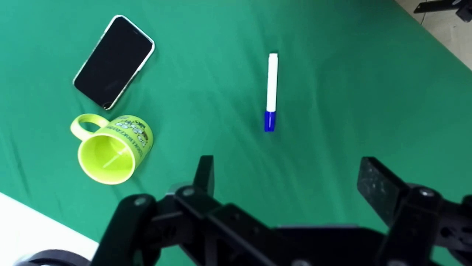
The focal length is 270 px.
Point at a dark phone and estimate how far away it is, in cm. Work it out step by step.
Location: (114, 62)
Edge pixels: (87, 96), (138, 29)
Size in the image = √((138 - 87)² + (96 - 29)²) = 84 px
Physical size ≈ 14.7 cm
Distance = focal length · physical size / size in the image = 270 · 14.7 / 84 = 47.2 cm
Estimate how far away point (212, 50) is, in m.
0.441
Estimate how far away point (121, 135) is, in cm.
40.7
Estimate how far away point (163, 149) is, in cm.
50.8
